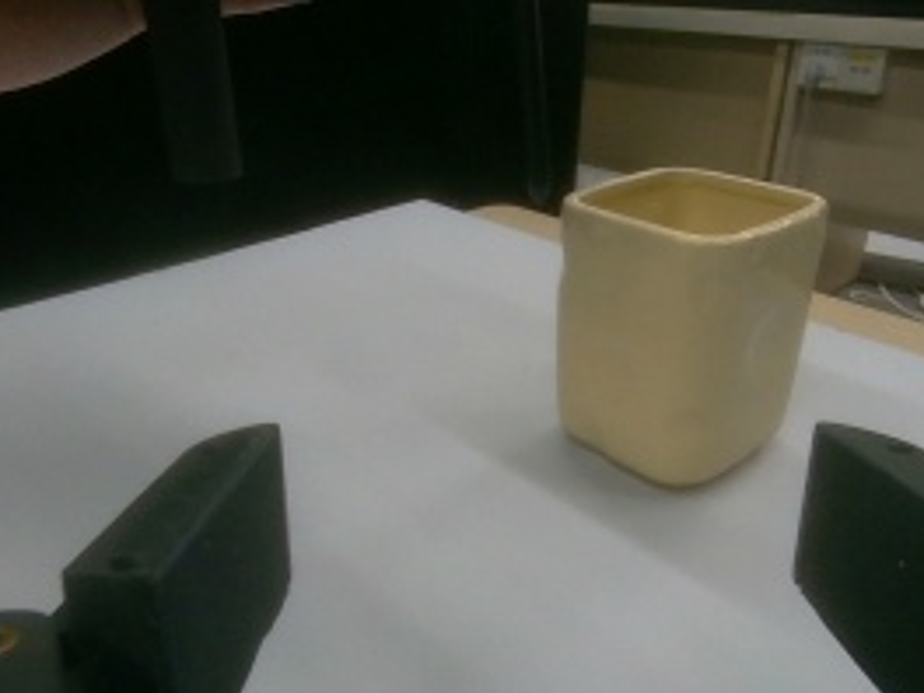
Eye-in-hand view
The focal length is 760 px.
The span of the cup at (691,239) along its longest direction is 5.5 inches.
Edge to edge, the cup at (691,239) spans 3.8 inches.
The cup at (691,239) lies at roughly 10.3 inches from the camera.
